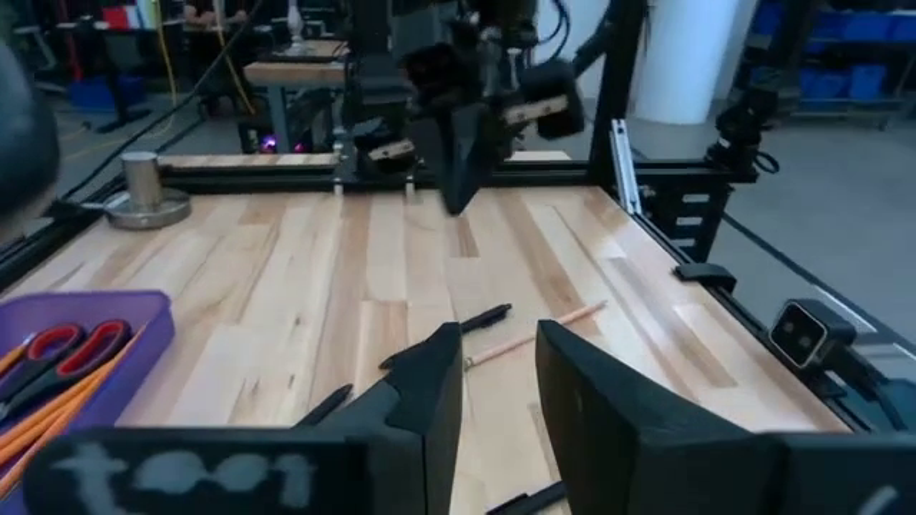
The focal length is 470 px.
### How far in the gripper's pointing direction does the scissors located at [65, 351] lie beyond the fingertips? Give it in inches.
8.9

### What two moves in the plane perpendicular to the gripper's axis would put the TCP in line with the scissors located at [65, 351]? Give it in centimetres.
left by 33.1 and down by 13.9

